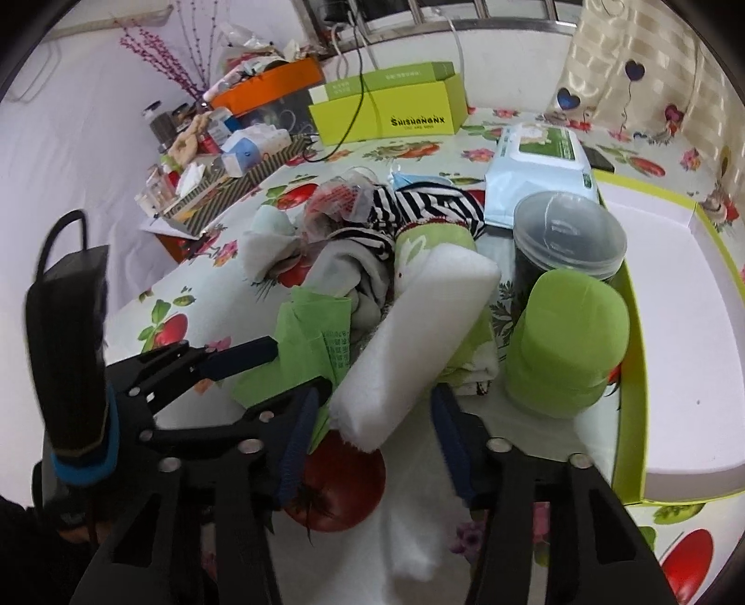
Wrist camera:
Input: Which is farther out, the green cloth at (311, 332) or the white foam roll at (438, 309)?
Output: green cloth
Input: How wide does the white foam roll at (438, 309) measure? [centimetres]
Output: 3.4
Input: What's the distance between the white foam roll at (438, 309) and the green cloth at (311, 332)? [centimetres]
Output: 7.8
